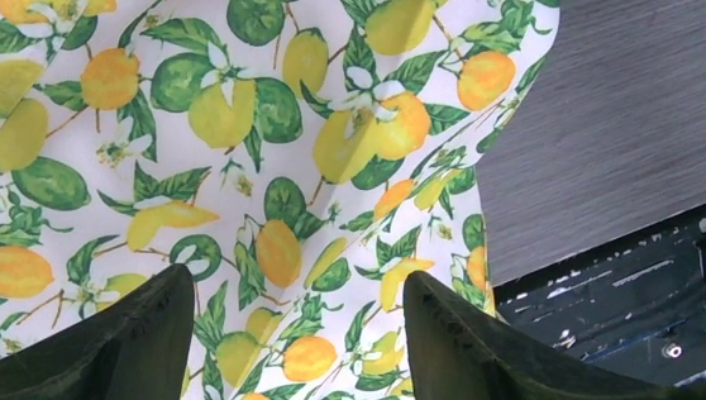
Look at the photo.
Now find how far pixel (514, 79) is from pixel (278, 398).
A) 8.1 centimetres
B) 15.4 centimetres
B) 15.4 centimetres
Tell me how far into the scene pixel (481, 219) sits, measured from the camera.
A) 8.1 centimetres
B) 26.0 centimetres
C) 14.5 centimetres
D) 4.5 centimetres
B) 26.0 centimetres
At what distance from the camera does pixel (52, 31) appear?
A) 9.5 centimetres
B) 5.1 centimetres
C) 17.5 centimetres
C) 17.5 centimetres
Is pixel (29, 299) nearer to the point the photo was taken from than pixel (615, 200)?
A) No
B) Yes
B) Yes
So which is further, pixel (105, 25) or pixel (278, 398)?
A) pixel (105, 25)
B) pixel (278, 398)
B) pixel (278, 398)
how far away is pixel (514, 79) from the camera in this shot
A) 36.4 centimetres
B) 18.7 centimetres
B) 18.7 centimetres
